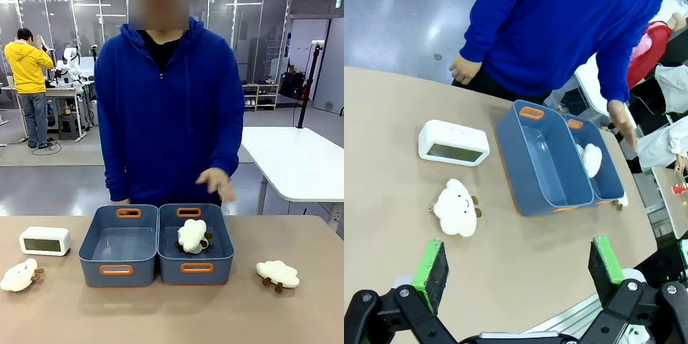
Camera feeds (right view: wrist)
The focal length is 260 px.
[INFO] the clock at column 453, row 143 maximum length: 0.144 metres.
